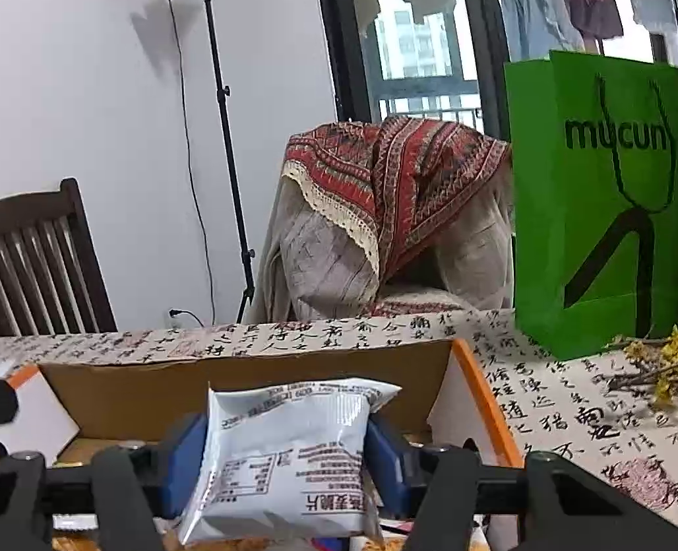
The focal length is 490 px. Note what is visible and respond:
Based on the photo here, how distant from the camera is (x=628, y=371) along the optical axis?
37.2 cm

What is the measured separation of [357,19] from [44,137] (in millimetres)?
1264

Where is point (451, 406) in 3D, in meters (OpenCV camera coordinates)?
(0.070, 0.079, 0.290)

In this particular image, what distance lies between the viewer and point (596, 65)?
0.351 m

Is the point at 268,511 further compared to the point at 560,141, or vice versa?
the point at 560,141

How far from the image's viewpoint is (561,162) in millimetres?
371

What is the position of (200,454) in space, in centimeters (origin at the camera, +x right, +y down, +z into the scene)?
(-3.3, 4.3, 11.0)

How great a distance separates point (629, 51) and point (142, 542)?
4011mm

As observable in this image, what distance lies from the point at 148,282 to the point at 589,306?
1.338 meters

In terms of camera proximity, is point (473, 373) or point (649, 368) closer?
point (473, 373)

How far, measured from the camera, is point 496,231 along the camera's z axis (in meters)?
1.085

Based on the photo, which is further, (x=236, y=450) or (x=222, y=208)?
(x=222, y=208)

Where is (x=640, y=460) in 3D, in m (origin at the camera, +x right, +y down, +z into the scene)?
(0.201, 0.115, 0.261)

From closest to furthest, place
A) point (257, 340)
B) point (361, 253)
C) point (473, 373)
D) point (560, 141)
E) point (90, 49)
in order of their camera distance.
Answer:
1. point (473, 373)
2. point (560, 141)
3. point (257, 340)
4. point (361, 253)
5. point (90, 49)

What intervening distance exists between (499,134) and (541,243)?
153.8cm

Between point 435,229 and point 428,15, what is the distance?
1299mm

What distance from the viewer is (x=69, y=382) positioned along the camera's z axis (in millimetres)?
340

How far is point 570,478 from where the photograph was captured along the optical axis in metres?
0.079

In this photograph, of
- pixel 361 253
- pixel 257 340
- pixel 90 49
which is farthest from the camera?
pixel 90 49

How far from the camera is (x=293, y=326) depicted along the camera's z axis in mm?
567

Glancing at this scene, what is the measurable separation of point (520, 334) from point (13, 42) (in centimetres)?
117.0

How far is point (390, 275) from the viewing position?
3.444 feet

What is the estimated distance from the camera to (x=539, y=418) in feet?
1.086
